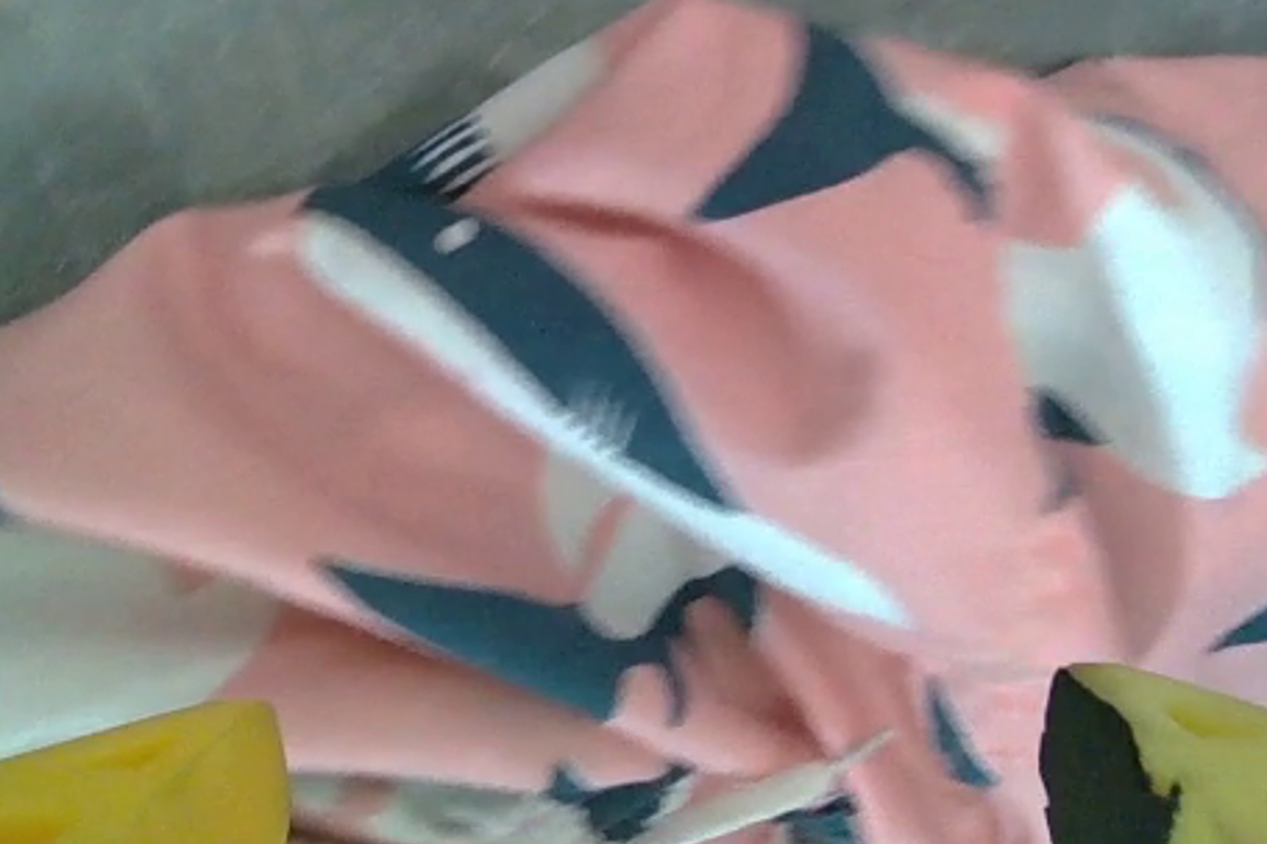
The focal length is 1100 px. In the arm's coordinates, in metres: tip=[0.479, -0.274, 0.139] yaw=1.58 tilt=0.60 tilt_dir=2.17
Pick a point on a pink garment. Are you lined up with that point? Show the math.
Pink garment: pixel (655, 469)
Spot straight below the gripper: (403, 501)
Gap right in the picture ≈ 0.028 m
Gap up in the picture ≈ 0.008 m
Picture right, in the arm's axes = (cos(yaw), sin(yaw)) = (cos(1.58), sin(1.58)) = (-0.009, 1.000)
Picture up, in the arm's axes = (-sin(yaw), cos(yaw)) = (-1.000, -0.009)
Move = gap right * picture right + gap up * picture up = 0.028 * (-0.009, 1.000) + 0.008 * (-1.000, -0.009) = (-0.008, 0.028) m
Target = tip + move = (0.479, -0.274) + (-0.008, 0.028) = (0.471, -0.246) m
Distance to move = sqrt((-0.008)^2 + 0.028^2) = 0.029 m
Lined up (within 0.02 m)? 0.029 >= 0.02, so no
